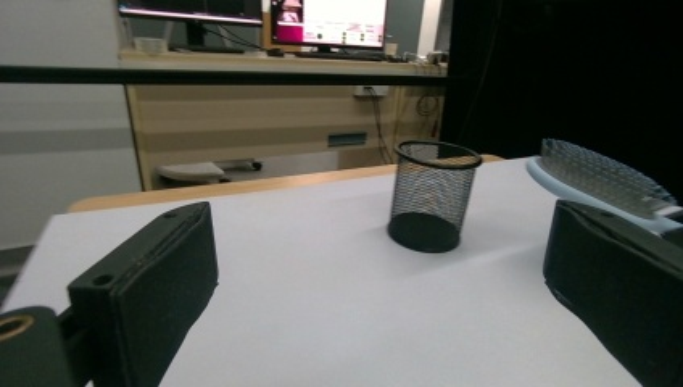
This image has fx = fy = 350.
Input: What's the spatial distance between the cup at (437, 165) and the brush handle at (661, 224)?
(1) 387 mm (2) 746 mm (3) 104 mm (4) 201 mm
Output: (4)
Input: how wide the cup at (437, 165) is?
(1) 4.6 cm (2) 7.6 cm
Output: (2)
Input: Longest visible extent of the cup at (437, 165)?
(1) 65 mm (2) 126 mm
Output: (2)
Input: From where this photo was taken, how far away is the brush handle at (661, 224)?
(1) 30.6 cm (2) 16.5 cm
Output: (1)
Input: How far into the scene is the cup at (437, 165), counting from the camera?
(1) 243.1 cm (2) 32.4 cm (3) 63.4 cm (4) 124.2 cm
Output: (2)
